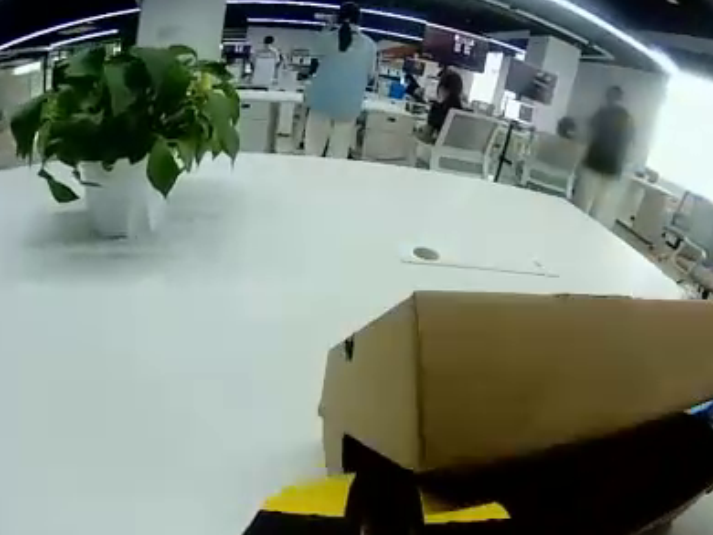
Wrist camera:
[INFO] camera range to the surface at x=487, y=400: 8.0 centimeters
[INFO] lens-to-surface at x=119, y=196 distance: 47.4 centimeters
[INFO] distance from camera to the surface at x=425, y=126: 275.8 centimeters
